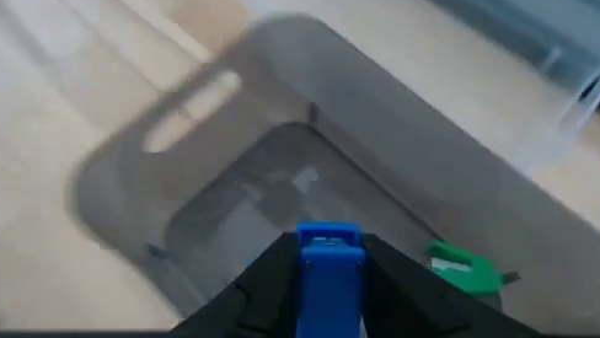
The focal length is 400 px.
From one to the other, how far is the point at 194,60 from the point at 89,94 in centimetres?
7.5

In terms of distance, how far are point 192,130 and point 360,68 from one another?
88 mm

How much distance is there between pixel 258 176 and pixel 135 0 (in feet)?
0.572

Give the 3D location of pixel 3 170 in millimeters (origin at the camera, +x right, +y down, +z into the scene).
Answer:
(-188, 1, 248)

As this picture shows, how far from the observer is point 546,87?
10.72 inches

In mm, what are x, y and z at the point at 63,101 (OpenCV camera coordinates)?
(-160, -46, 268)

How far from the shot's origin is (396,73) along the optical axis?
27.7 centimetres

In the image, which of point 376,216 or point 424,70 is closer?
point 376,216

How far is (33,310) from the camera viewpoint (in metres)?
0.215

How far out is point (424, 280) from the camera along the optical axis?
0.247 ft

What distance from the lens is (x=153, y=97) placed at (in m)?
0.269

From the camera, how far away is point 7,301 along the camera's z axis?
0.217m

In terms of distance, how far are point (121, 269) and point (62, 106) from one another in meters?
0.123

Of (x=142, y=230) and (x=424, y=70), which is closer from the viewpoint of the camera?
(x=142, y=230)

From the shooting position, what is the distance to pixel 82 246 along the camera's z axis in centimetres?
22.9

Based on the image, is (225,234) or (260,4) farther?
(260,4)

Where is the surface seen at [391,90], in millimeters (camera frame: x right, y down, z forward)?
(42, -36, 183)

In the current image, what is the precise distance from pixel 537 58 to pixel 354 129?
0.500 ft

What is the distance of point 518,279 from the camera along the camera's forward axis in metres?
0.208

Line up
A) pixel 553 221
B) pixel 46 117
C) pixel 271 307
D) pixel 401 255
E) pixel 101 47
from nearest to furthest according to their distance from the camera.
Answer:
pixel 271 307 → pixel 401 255 → pixel 553 221 → pixel 46 117 → pixel 101 47

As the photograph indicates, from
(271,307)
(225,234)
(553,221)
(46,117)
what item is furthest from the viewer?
(46,117)

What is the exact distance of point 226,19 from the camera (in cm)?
29.6
